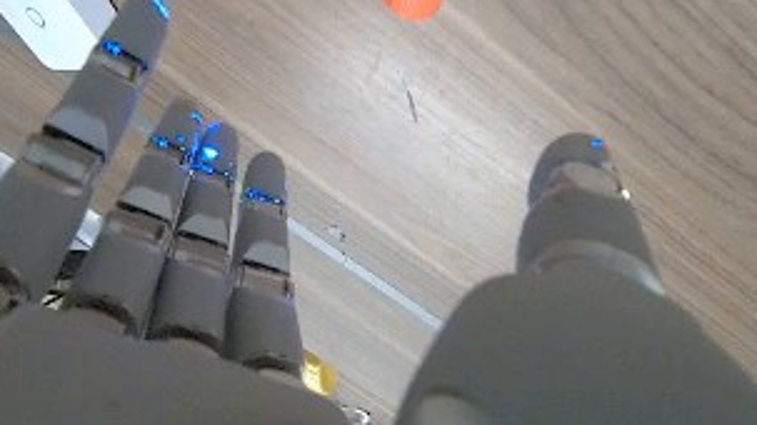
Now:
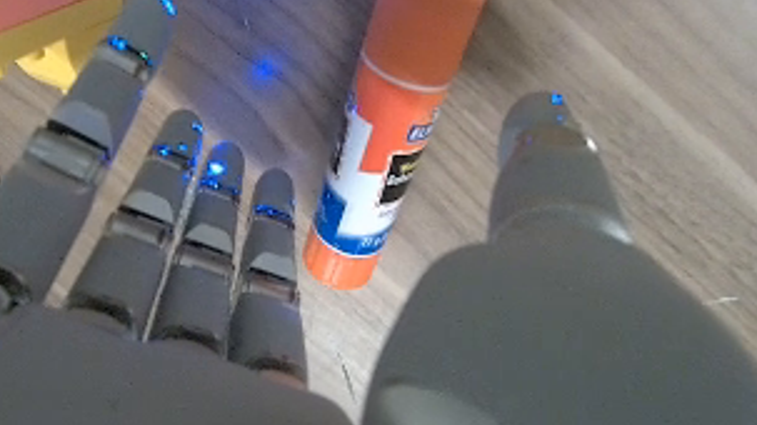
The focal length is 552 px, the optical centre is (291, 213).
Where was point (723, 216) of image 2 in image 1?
out of view
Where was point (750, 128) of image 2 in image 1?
out of view
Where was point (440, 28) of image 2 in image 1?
out of view
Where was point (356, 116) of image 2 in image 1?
out of view
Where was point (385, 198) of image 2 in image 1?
out of view
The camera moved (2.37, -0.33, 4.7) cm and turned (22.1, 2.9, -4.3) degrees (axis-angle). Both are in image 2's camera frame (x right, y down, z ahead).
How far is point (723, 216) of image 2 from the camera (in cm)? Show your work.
Match in image 1: out of view, so can't triangulate
Depth by eye ≈ 15.4 cm
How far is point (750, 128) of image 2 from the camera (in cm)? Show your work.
Match in image 1: out of view, so can't triangulate
Depth by eye ≈ 14.1 cm
